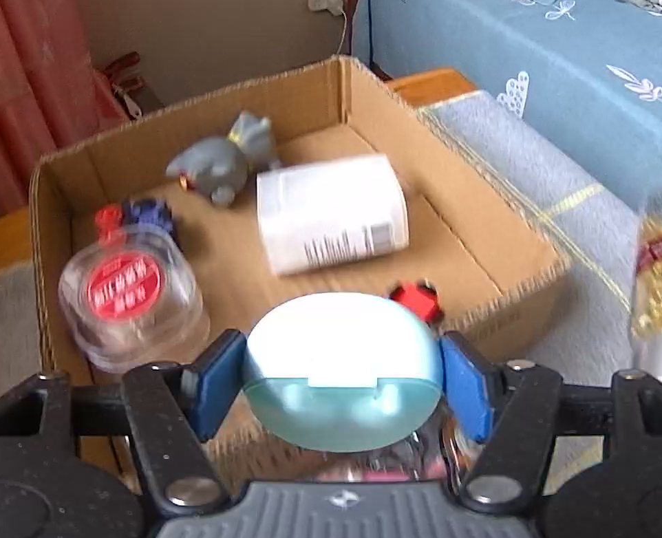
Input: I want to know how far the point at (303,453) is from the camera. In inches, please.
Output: 8.8 inches
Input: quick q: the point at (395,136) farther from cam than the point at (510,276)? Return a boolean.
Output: true
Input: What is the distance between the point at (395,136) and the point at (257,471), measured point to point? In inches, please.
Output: 9.5 inches
